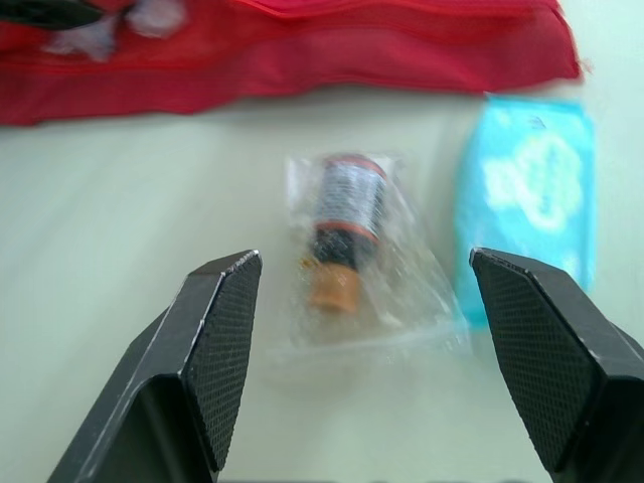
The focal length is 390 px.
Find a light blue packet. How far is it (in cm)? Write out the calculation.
Pixel: (528, 191)
Edges: (456, 212), (595, 212)
Span in pixels = 595 − 456 = 139 px
Actual span ≈ 5.8 cm
Depth = focal length × actual span / span in pixels = 390 × 5.8 / 139 = 16.3 cm
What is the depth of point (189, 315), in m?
0.07
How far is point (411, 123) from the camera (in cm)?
20.6
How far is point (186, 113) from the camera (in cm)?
23.3
